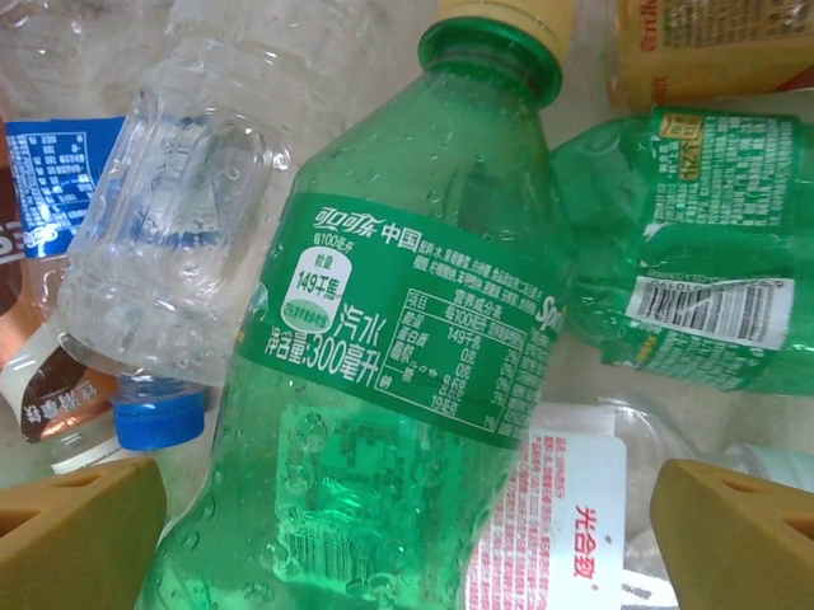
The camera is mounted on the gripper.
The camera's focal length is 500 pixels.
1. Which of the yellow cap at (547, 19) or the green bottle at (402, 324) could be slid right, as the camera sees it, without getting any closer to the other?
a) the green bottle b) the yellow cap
b)
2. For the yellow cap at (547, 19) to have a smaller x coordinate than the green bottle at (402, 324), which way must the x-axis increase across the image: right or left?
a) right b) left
b)
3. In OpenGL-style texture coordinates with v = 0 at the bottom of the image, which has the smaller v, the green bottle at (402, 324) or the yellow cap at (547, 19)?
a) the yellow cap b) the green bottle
b)
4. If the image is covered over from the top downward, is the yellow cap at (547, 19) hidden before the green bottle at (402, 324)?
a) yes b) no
a)
